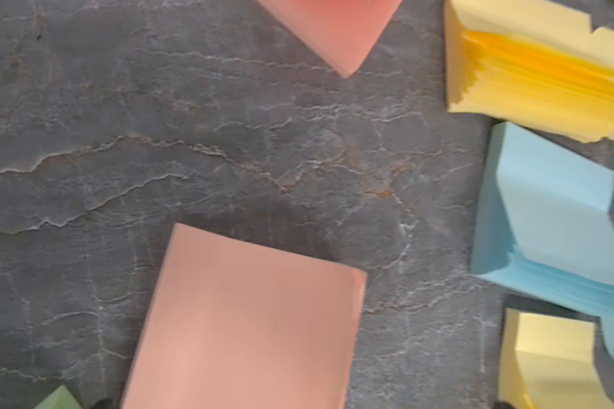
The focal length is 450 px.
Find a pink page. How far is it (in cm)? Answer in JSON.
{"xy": [243, 359], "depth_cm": 16.0}
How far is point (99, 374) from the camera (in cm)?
16.3
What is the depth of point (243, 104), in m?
0.197
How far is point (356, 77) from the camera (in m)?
0.218
